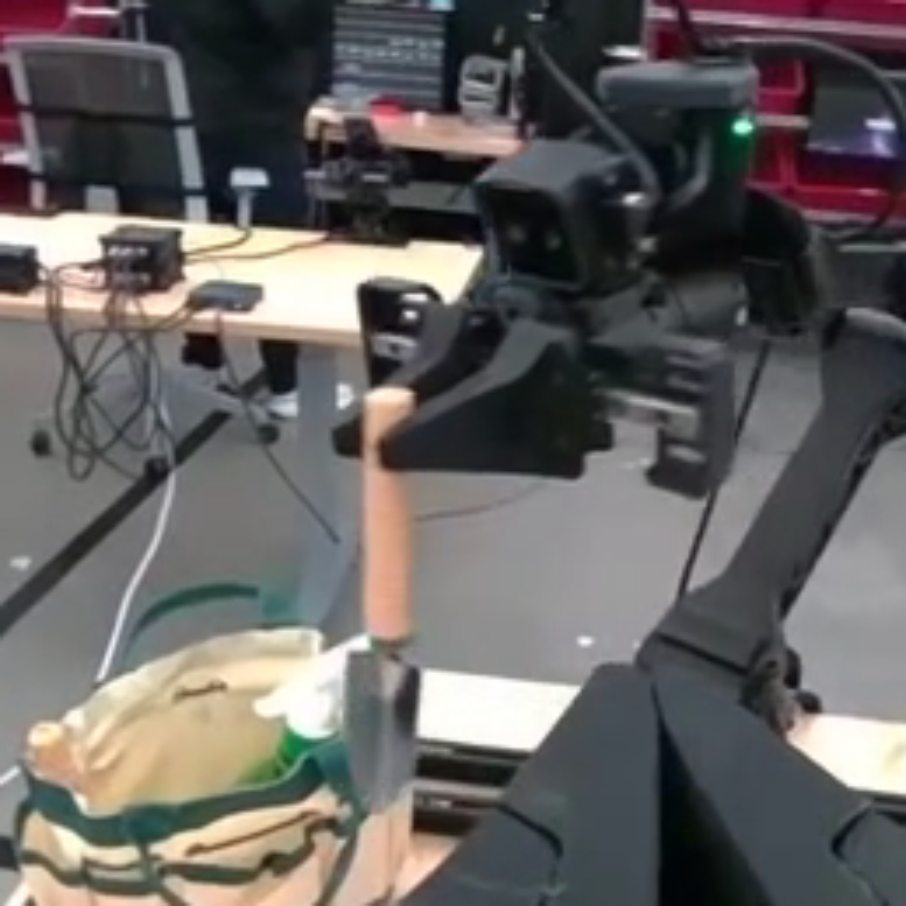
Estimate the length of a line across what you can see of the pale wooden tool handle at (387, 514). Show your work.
Physical size: about 9.4 cm
Opposite edges: (385, 641), (389, 390)
Apparent size = sqrt((389 - 385)^2 + (641 - 390)^2) = 251 px
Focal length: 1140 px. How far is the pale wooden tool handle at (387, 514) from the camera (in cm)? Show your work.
Distance from the camera = focal length * physical size / apparent size = 1140 * 9.4 / 251 = 42.7 cm
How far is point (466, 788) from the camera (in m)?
0.760
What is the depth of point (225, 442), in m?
3.467
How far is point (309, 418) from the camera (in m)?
2.551
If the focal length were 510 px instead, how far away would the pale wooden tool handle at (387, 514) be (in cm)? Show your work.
Distance from the camera = focal length * physical size / apparent size = 510 * 9.4 / 251 = 19.1 cm
